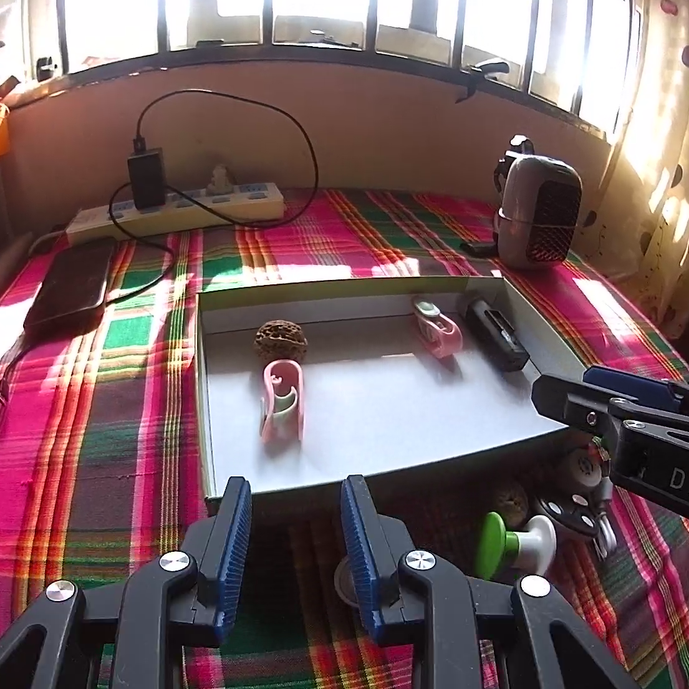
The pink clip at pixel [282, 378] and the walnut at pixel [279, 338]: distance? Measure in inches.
Approx. 0.9 inches.
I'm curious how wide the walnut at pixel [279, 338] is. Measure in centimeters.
Approx. 3.1 centimeters.
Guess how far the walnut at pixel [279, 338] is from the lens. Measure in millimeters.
Approx. 222 millimeters.
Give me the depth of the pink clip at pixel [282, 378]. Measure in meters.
Approx. 0.221 meters.
